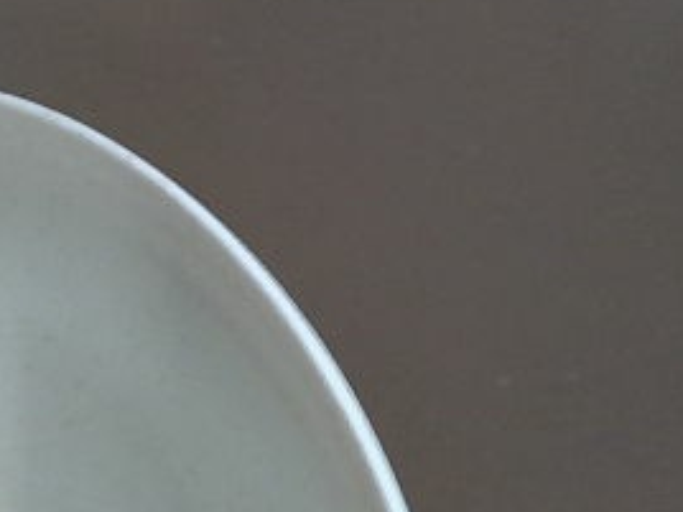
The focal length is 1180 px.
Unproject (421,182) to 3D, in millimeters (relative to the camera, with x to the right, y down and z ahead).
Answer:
(16, -15, 231)

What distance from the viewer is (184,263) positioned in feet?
0.60

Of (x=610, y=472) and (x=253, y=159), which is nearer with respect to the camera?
(x=610, y=472)

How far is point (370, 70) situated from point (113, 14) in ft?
0.19

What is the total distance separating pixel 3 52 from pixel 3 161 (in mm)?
72

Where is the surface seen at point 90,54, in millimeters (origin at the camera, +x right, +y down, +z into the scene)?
(-54, -43, 249)

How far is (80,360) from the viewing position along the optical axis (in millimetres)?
199

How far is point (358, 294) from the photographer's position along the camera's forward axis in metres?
0.23

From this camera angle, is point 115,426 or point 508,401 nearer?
point 115,426

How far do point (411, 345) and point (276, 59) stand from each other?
0.06m

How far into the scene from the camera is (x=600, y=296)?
221 millimetres

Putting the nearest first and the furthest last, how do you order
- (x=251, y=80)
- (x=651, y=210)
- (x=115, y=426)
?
(x=115, y=426), (x=651, y=210), (x=251, y=80)

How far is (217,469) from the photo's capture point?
0.19 m

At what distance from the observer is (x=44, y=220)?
19.3cm

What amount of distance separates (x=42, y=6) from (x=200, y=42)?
3.8 centimetres

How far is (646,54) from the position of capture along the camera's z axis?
0.736 feet

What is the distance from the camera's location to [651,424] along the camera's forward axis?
0.710 feet

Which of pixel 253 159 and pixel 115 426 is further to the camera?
pixel 253 159

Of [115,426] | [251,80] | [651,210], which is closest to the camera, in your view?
[115,426]

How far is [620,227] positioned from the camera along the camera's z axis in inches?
8.73

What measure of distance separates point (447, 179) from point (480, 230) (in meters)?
0.01

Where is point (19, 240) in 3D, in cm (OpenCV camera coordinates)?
(-5.3, -0.3, 19.6)
